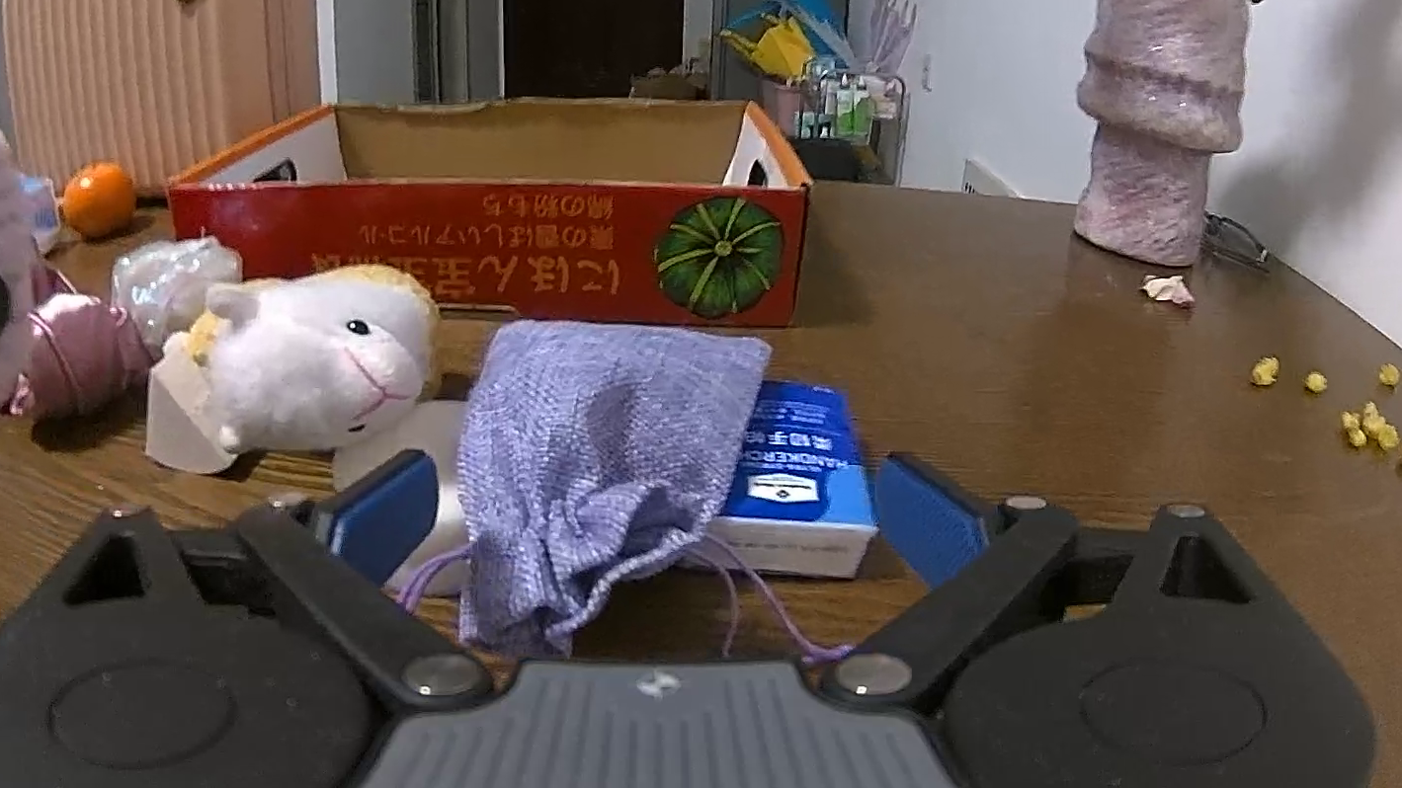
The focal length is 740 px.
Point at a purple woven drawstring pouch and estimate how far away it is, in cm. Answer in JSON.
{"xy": [601, 439], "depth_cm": 17.5}
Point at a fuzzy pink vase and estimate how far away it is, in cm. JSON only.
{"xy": [1161, 92], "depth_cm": 39.9}
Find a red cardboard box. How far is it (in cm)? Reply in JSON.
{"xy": [540, 208], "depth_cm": 31.7}
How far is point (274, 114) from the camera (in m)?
0.514
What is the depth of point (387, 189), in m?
0.313
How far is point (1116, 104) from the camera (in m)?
0.428
